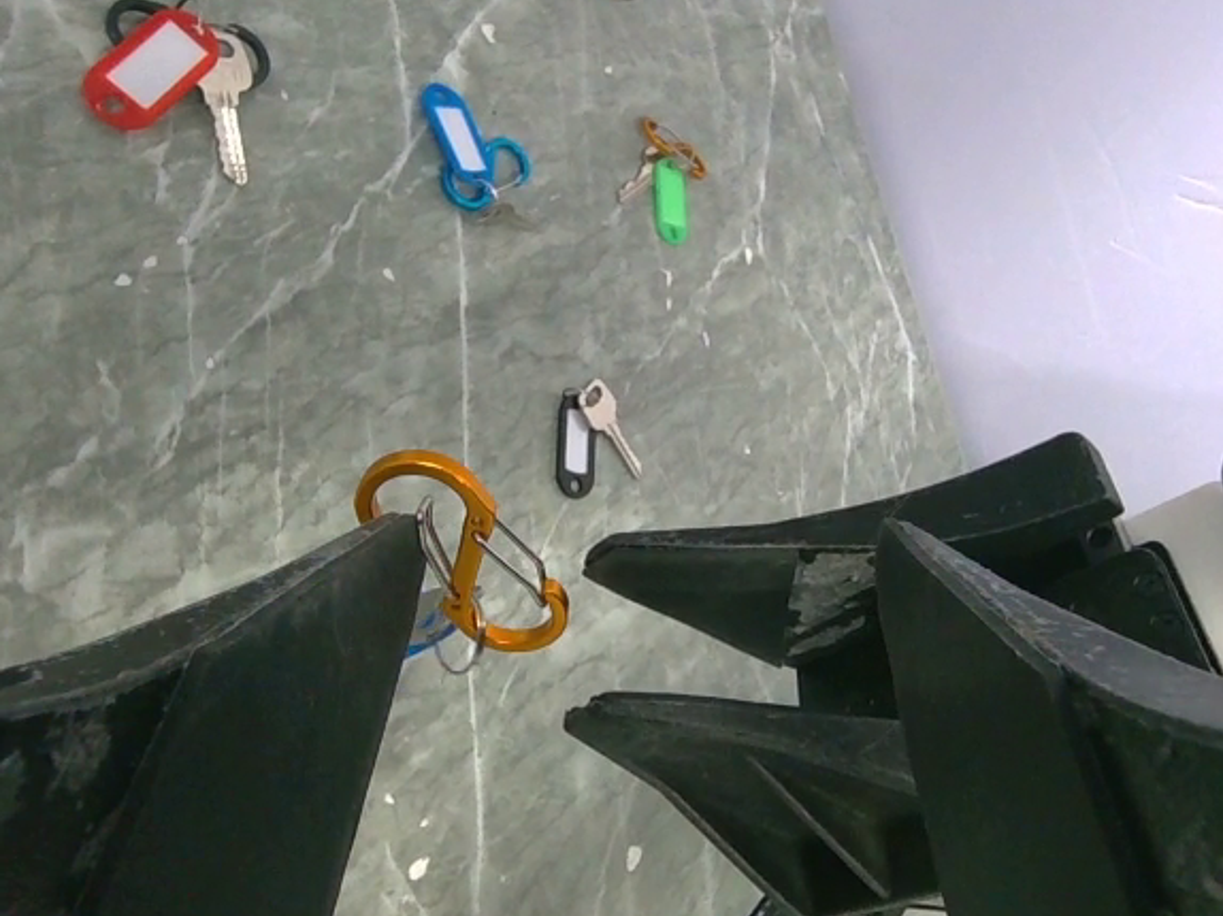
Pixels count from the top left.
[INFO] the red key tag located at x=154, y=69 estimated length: 1.8 inches.
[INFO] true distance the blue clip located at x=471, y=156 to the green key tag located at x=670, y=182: 5.3 inches.
